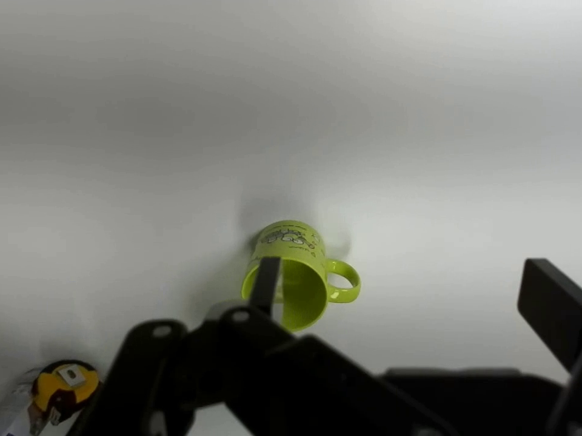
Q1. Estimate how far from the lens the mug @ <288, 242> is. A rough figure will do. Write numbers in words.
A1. Forty-five centimetres.

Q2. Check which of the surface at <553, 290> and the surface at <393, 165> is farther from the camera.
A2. The surface at <393, 165>.

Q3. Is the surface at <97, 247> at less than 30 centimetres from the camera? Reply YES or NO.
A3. NO.

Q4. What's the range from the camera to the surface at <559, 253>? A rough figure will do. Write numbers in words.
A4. Fifty centimetres.

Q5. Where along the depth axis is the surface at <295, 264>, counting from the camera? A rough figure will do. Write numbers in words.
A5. Fifty-two centimetres.

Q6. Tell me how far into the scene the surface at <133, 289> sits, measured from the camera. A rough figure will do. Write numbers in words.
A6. Fifty-five centimetres.

